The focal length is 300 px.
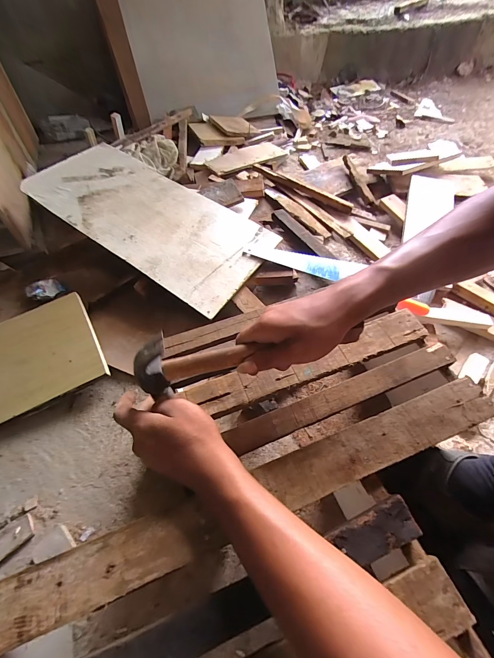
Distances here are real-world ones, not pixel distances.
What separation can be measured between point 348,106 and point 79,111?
116.1 centimetres

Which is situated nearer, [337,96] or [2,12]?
[2,12]

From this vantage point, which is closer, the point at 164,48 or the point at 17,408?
the point at 17,408

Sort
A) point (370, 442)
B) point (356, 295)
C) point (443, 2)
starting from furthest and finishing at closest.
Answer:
point (443, 2), point (370, 442), point (356, 295)

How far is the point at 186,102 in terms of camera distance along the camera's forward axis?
1.307 meters

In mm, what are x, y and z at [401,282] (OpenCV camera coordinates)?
(156, -47, 301)

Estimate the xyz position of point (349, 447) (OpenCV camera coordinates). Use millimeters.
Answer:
(110, 128, 324)

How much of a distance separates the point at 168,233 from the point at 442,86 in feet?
5.778

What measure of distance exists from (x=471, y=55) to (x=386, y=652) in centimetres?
244.8

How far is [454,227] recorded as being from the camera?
308 mm

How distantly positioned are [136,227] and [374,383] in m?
0.577

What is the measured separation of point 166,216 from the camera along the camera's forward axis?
0.689m

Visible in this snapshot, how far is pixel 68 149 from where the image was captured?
3.708 feet

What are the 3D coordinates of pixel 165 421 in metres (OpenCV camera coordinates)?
(-0.078, 0.088, 0.285)

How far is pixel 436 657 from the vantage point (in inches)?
5.72

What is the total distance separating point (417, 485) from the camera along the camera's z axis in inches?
15.58

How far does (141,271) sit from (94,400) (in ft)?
0.856

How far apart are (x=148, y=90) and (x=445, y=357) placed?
4.861ft

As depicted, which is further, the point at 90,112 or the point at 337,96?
the point at 337,96

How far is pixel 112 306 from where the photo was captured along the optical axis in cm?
62.6

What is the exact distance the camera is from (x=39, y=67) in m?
1.098

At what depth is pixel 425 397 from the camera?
357 millimetres

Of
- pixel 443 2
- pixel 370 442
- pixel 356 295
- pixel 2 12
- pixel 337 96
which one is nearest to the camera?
pixel 356 295
